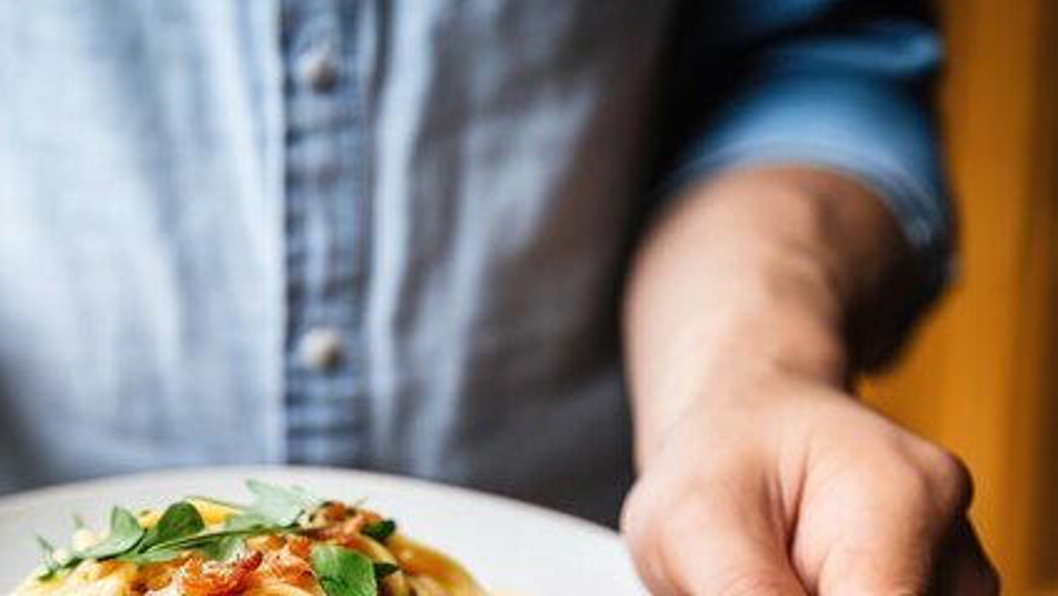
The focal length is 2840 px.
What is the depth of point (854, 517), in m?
0.67
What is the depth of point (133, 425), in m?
0.84
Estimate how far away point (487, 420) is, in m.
0.84
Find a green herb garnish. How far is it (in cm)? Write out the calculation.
Position in the image: (230, 534)
Opposite edges: (41, 539), (395, 567)
Apparent span = sqrt((395 - 41)^2 + (567 - 539)^2) = 355 px
True span ≈ 8.6 cm
Distance from the camera = focal length * true span / apparent span = 2840 * 8.6 / 355 = 68.8 cm
